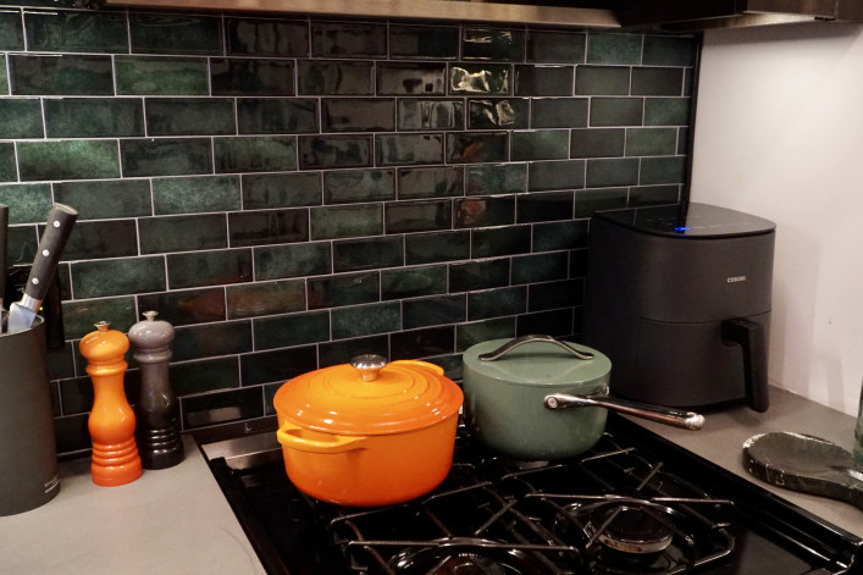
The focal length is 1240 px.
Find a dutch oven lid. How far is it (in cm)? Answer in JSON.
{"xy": [369, 396], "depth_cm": 162.4}
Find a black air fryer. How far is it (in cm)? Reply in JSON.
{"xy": [681, 303], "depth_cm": 186.3}
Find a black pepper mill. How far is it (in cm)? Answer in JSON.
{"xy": [156, 394], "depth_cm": 171.4}
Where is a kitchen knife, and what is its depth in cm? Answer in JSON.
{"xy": [42, 267], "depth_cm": 156.4}
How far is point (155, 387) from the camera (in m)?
1.72
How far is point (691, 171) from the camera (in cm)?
220.8
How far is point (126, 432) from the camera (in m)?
1.67
